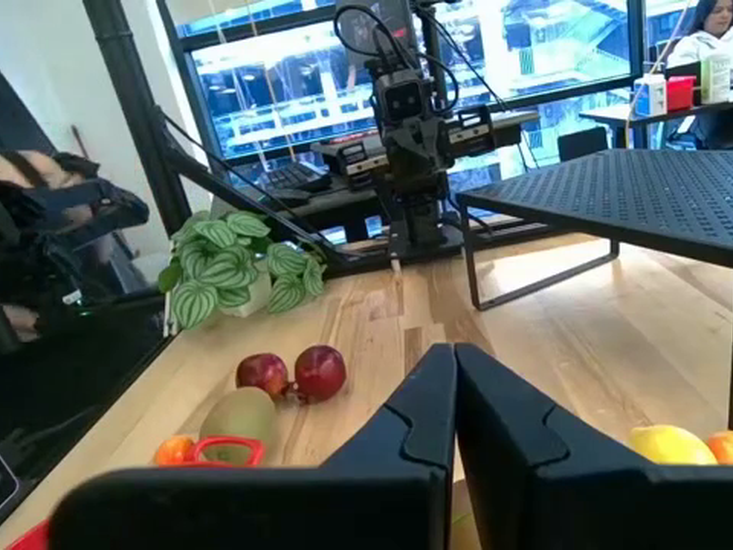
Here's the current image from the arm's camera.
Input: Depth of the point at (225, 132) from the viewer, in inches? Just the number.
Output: 150.0
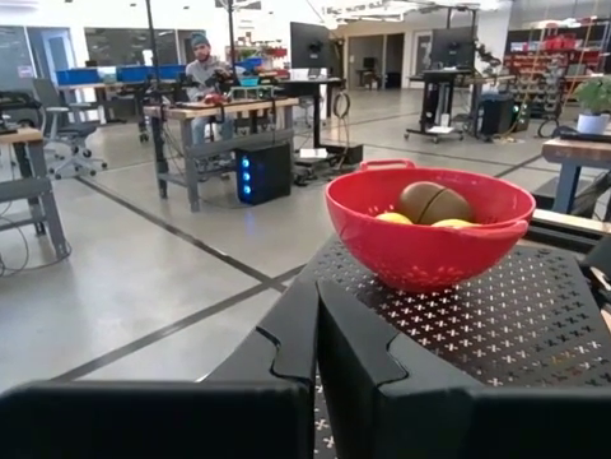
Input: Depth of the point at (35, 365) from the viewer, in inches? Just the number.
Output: 65.9
